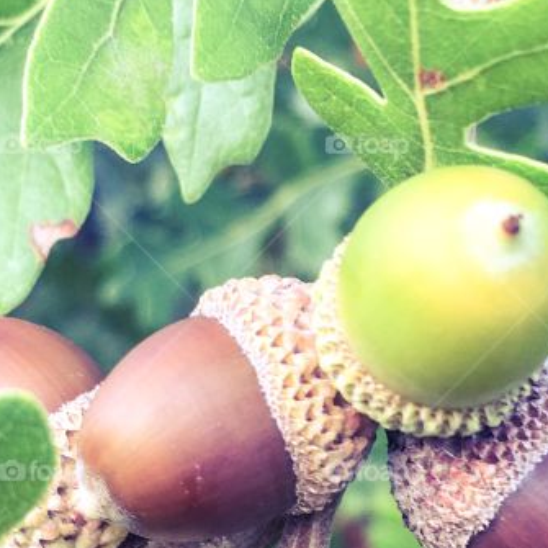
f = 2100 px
Q: Measure the width of the small green acorn at (x=445, y=300) from the image. In meters, please. Tell me briefly.
A: Probably around 0.015 meters.
Q: Compared to 0.03 meters, is the brown acorn at (x=223, y=419) wider? True or false?
A: false
